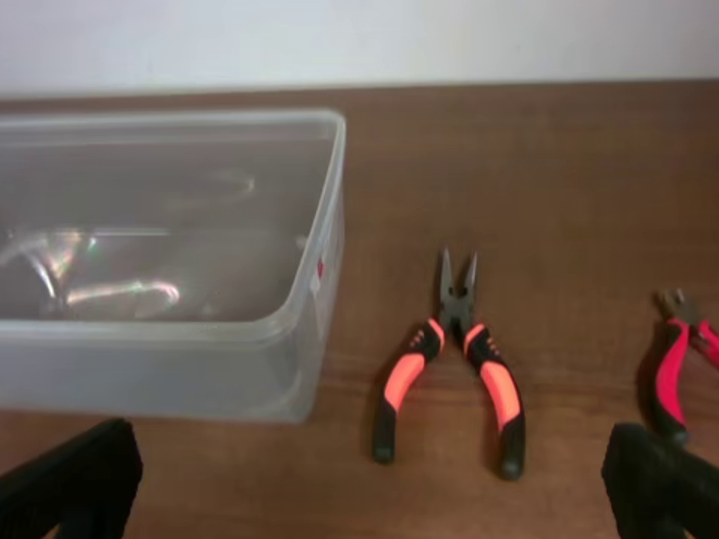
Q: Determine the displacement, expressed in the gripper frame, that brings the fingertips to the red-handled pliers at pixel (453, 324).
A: right: 50 mm, down: 86 mm, forward: 190 mm
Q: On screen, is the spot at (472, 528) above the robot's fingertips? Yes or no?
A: no
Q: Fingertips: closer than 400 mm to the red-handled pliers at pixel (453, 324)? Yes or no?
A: yes
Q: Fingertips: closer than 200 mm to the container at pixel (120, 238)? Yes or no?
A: no
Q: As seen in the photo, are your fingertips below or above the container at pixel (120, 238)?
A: below
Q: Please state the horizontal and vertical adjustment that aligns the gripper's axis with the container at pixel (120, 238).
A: left: 205 mm, down: 71 mm
